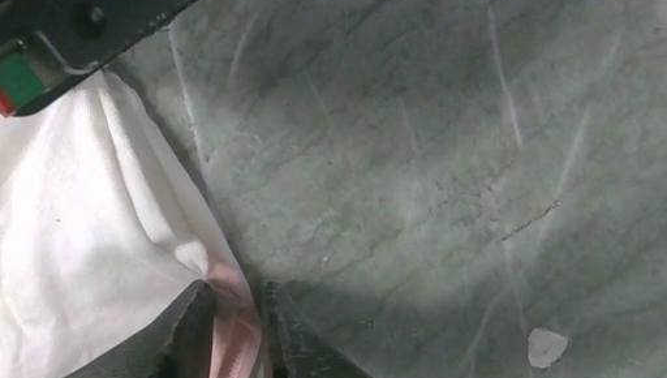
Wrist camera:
1. From the camera's point of view, is the point at x=25, y=37 or the point at x=483, y=318 farther away? Answer in a sentence.
Depth comparison of the point at x=483, y=318 and the point at x=25, y=37: the farther is the point at x=483, y=318.
2. What's the distance to the point at x=73, y=327 from the camera position in inches? Answer in a sentence.
Seen from the camera, the point at x=73, y=327 lies at a depth of 6.1in.
3. How far from the point at x=25, y=37 is the point at x=483, y=318 in inches? Answer in a sentence.
The distance from the point at x=483, y=318 to the point at x=25, y=37 is 4.8in.
4. Depth estimate for the point at x=14, y=291, please. Answer in inches. Answer in a sentence.
The distance from the camera to the point at x=14, y=291 is 6.2in.
